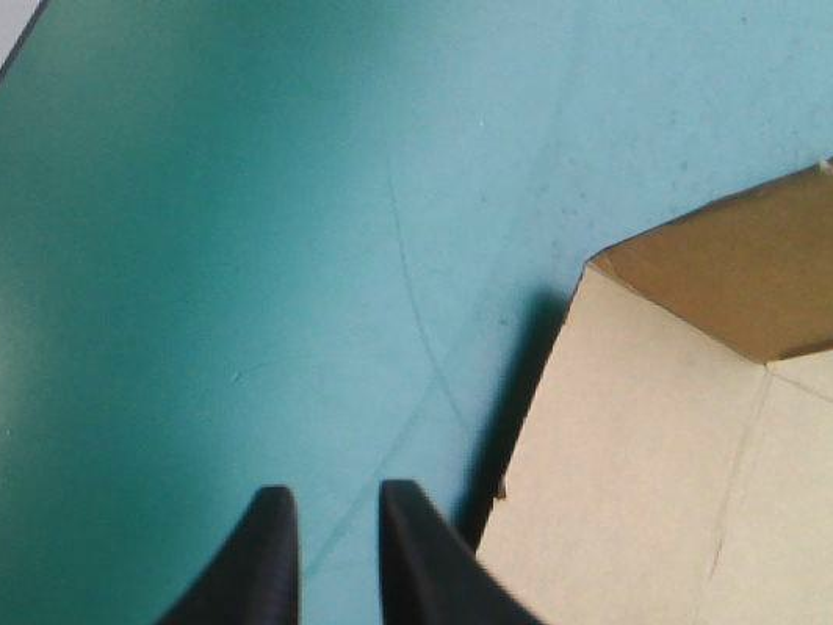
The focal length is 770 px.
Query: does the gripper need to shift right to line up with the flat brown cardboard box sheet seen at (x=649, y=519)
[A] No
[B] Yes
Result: [B]
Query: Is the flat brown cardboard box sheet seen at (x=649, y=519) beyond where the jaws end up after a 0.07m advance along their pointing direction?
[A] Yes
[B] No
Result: [A]
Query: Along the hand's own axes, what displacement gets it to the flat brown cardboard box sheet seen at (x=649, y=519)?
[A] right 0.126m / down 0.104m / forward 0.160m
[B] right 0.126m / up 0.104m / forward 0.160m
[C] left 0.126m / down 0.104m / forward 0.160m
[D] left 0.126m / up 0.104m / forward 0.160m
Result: [A]
